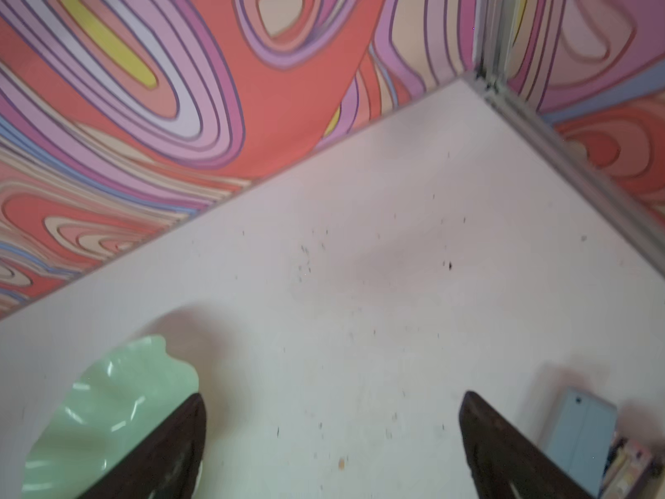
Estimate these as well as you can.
How far does the surface at [365, 37] sit from the surface at [371, 178] in millimeters? About 179 millimeters.
Pick the farther one: the surface at [371, 178] or the surface at [207, 414]. The surface at [371, 178].
For this image, determine the depth of the surface at [231, 165]. Answer in millimeters. About 478 millimeters.
What depth does the camera see the surface at [365, 37] at in millimeters? About 383 millimeters.
quick q: the surface at [235, 436] under 500 millimeters from the cam? Yep.
What distance is the surface at [127, 52] from the camera at in millimeters? About 334 millimeters.
